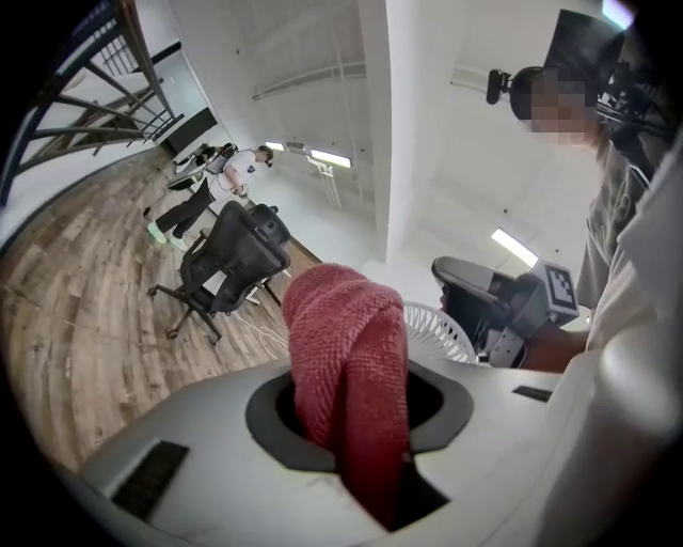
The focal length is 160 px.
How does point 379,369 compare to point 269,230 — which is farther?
point 269,230

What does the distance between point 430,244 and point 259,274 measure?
3210 millimetres

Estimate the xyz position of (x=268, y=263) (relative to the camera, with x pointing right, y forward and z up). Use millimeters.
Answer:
(-520, 898, 17)

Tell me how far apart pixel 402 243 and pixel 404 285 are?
2.713ft

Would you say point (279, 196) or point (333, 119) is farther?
point (279, 196)

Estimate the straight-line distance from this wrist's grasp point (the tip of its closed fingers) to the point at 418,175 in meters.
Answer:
2.275

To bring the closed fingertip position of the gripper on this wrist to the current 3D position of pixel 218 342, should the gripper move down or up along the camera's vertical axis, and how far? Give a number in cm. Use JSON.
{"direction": "down", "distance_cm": 55.5}

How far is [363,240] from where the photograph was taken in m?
3.575

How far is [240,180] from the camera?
57.52 inches

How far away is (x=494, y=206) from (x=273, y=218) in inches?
107.77

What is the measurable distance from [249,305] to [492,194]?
12.677 feet

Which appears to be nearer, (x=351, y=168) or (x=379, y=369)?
(x=379, y=369)

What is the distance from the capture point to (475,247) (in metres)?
2.523

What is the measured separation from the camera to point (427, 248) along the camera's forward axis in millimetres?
3198

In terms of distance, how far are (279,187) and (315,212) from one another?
6.645ft

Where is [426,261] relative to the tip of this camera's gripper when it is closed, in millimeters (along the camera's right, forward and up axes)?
(1447, 2983, 152)

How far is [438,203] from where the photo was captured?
2499 millimetres

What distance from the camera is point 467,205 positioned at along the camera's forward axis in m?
2.114

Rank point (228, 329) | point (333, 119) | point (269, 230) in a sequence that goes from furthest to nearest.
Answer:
1. point (333, 119)
2. point (228, 329)
3. point (269, 230)

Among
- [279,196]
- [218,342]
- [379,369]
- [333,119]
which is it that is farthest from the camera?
[279,196]

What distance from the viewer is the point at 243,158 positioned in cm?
138.7

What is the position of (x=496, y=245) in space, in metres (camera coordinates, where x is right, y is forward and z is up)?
(2.346, 2.122, 0.344)

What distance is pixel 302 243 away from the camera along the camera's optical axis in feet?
12.394

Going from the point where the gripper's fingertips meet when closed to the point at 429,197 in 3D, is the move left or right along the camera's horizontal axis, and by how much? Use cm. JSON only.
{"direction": "right", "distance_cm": 127.2}

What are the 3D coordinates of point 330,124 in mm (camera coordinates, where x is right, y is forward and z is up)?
(-503, 2651, 2929)

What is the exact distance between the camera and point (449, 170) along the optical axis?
6.401 feet

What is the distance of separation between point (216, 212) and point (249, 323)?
15.231 ft
